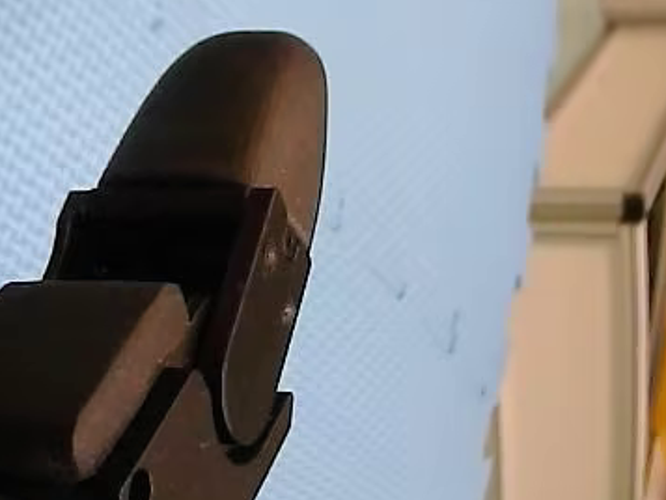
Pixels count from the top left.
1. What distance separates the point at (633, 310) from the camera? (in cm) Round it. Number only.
145
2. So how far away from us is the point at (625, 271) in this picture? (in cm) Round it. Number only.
143
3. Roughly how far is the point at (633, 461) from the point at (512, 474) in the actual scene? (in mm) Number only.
161
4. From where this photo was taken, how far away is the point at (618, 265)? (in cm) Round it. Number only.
143
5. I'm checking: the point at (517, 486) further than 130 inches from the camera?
No.
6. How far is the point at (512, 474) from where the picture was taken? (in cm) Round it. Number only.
162
